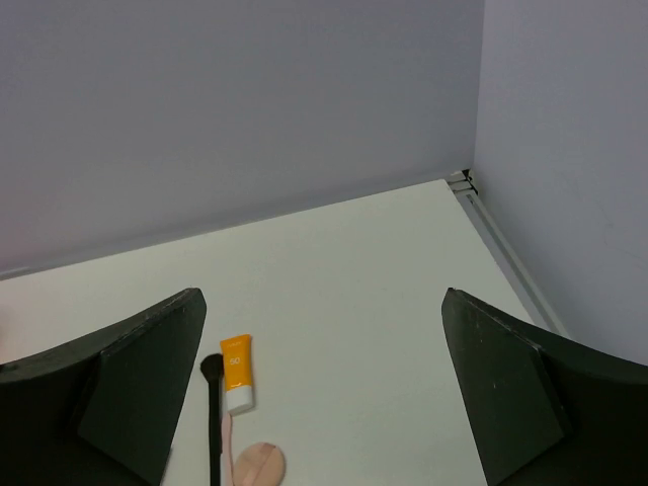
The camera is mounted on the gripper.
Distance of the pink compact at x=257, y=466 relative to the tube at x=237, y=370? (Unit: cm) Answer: About 12.7 centimetres.
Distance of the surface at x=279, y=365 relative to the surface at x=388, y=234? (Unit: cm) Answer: About 29.2 centimetres.
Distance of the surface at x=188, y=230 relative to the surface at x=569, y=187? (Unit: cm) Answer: About 67.7 centimetres.
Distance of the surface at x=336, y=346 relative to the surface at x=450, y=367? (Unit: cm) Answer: About 15.2 centimetres.
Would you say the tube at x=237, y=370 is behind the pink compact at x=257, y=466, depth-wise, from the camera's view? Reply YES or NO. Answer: YES.
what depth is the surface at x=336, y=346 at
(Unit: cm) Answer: About 55.6 centimetres.
